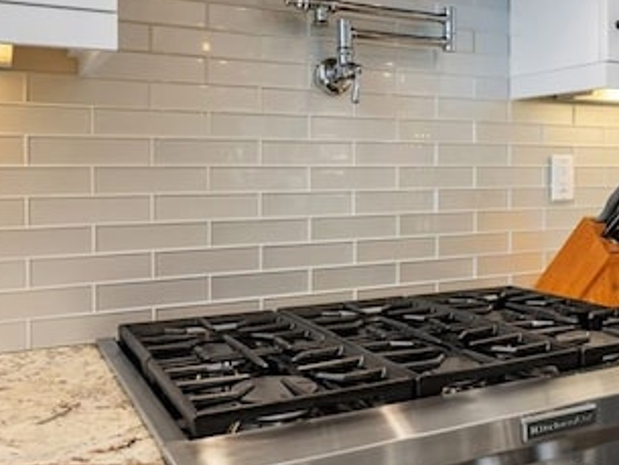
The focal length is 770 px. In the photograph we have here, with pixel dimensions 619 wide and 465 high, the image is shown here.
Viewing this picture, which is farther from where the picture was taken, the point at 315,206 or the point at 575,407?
the point at 315,206

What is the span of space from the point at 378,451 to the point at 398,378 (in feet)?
0.51

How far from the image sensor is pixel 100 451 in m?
0.93

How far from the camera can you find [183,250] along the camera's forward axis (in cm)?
150

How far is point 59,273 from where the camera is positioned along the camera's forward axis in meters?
1.42

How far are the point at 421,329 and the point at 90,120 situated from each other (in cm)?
68

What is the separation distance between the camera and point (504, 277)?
1777 millimetres

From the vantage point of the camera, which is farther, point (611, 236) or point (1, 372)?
point (611, 236)

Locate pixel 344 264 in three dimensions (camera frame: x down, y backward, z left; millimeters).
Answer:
(66, -1622, -75)

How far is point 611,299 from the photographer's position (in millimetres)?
1572

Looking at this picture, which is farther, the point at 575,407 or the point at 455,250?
the point at 455,250

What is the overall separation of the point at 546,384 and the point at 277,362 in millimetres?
388

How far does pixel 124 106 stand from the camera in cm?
143

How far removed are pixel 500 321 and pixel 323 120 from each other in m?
0.54

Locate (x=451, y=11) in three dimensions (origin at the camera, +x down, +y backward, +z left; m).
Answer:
(-0.49, -1.65, -0.31)

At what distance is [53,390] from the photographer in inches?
46.4

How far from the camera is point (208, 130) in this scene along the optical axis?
149 centimetres

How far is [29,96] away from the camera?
137 centimetres

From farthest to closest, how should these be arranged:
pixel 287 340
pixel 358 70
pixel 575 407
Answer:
pixel 358 70, pixel 287 340, pixel 575 407

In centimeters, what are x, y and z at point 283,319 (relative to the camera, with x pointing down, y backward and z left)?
(16, -144, 4)

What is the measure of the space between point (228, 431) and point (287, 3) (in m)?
0.88

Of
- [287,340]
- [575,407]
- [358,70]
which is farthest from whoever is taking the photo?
[358,70]

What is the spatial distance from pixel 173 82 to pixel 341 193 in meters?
0.40
